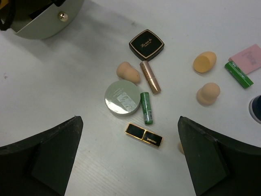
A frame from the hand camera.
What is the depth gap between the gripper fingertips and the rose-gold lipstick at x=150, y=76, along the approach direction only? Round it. 19 centimeters forward.
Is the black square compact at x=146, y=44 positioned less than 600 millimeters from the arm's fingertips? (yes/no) Yes.
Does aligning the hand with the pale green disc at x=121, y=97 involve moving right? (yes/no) No.
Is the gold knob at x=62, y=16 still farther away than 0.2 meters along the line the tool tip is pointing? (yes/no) Yes.
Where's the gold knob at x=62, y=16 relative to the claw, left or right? I'd say left.
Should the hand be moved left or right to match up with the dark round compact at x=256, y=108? Going by the photo, right.
